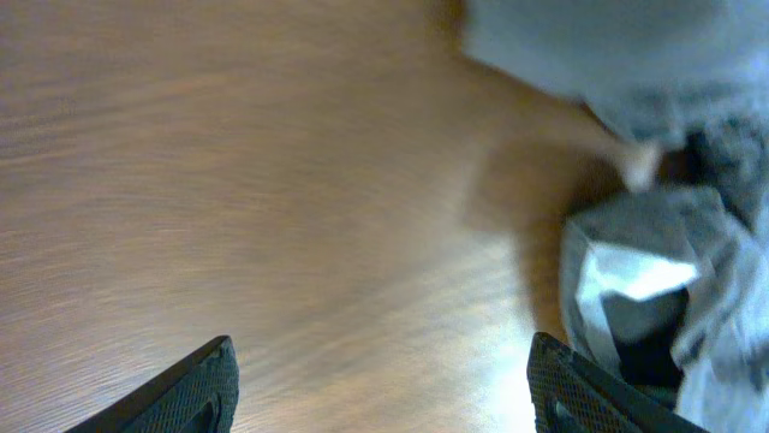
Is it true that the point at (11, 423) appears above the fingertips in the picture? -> No.
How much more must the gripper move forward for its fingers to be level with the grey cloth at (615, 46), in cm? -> 18.9 centimeters.
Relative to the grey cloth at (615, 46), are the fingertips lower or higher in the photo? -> Lower.
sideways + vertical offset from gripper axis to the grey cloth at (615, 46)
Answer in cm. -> Right 14.2 centimeters and up 6.2 centimeters.
